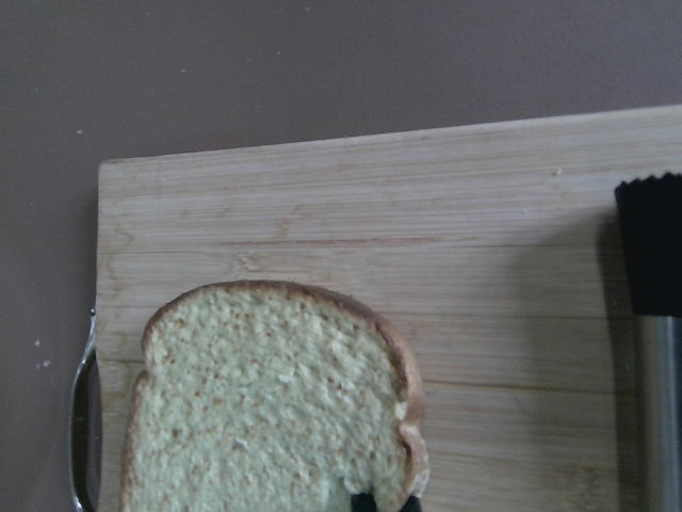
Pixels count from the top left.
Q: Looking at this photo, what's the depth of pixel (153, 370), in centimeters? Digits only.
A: 17.1
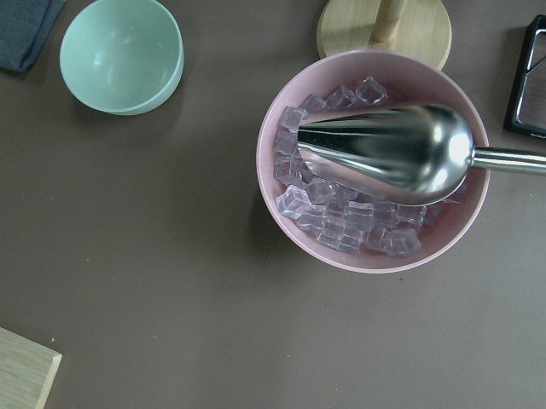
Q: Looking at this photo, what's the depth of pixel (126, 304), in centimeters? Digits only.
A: 43.7
